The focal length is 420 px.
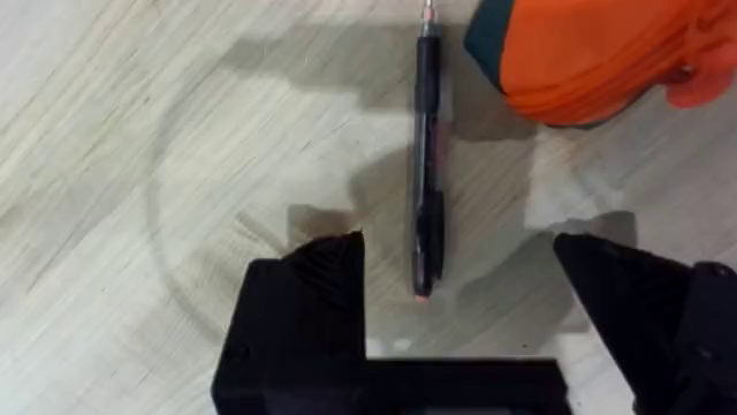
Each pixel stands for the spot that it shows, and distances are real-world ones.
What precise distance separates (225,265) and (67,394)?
13.0cm

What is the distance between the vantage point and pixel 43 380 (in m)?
0.248

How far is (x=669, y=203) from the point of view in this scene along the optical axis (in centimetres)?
21.3

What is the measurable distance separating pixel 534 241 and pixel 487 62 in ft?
0.314

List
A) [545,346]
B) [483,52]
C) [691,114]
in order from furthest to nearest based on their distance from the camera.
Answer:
[545,346] > [691,114] > [483,52]

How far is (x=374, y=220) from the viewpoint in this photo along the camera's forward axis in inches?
8.67

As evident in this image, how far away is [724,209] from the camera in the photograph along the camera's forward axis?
0.697 ft

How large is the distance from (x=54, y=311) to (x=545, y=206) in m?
0.276

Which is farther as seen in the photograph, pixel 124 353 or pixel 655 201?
pixel 124 353

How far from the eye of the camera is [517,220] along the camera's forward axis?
21.7 centimetres

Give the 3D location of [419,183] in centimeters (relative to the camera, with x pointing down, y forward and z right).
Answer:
(-1.4, 21.0, 2.7)

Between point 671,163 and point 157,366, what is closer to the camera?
point 671,163

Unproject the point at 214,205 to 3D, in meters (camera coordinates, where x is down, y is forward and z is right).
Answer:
(-0.003, 0.222, -0.079)

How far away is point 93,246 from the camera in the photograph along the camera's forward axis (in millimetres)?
229

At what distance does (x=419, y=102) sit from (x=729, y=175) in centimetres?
16.0

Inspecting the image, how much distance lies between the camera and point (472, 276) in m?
0.224

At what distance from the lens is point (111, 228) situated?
226 mm

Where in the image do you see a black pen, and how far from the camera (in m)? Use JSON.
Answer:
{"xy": [427, 161], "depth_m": 0.206}

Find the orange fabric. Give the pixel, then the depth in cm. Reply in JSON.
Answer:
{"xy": [587, 57], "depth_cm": 13.7}
